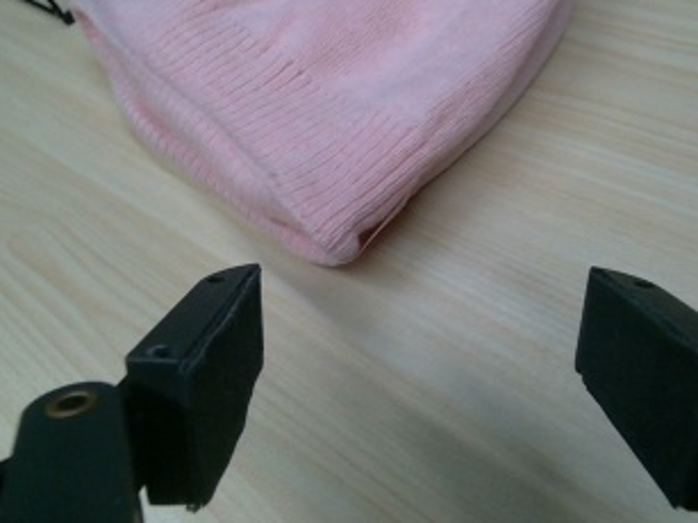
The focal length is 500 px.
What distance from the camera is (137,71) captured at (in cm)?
20.4

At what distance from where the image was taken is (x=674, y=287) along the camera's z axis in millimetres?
134

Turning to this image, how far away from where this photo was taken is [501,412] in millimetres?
128

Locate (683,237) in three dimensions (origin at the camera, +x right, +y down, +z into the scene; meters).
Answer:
(0.099, -0.007, 0.141)

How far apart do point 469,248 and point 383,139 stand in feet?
0.144

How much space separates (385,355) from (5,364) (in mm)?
127

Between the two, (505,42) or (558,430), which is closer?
(558,430)

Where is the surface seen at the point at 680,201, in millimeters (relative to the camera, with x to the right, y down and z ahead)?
(102, -19, 146)

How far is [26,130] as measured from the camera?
0.759 ft

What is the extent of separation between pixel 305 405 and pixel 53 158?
0.534 ft

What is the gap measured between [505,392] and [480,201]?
63 mm

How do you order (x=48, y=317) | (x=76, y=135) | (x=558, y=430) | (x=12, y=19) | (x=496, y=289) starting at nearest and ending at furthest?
(x=558, y=430), (x=496, y=289), (x=48, y=317), (x=76, y=135), (x=12, y=19)

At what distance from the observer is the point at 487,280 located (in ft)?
0.483

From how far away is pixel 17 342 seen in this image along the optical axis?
6.76 inches

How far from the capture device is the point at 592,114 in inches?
6.67

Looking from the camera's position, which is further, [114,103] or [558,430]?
[114,103]

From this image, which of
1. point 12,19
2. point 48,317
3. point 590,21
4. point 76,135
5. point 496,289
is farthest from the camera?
point 12,19

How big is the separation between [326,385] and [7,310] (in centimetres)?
12.1

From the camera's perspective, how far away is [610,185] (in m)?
0.154

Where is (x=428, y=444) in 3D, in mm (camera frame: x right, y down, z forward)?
(21, 48, 128)

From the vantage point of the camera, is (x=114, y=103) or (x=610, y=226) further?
(x=114, y=103)

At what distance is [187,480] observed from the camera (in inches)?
2.68

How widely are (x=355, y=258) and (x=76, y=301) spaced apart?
0.100m
